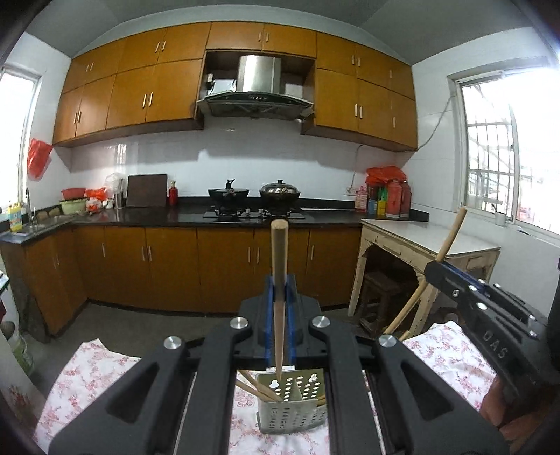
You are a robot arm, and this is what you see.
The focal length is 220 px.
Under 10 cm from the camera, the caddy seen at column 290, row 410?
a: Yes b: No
b
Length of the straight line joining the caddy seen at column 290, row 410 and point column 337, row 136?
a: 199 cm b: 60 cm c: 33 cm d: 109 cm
a
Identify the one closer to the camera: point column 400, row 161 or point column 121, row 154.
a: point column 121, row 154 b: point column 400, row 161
a
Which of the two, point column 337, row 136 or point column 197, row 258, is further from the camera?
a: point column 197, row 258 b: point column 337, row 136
b
